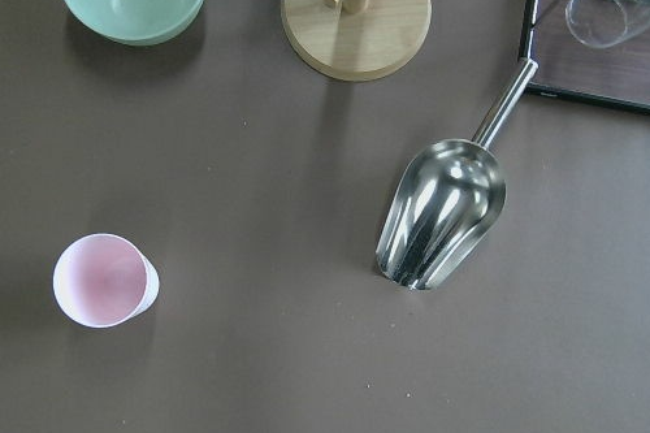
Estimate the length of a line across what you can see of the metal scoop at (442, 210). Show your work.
Actual size ≈ 20.0 cm
Edge pixels: (405, 285), (502, 92)
Apparent size = √((502 - 405)² + (285 - 92)²) = 216 px
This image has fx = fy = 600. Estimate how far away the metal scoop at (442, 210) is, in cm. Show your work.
Depth = focal length × actual size / apparent size = 600 × 20.0 / 216 = 55.6 cm
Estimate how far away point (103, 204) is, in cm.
57.5
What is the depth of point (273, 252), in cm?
57.9
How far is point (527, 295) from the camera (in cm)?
58.9
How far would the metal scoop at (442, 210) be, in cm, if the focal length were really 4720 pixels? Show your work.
Depth = focal length × actual size / apparent size = 4720 × 20.0 / 216 = 437.0 cm
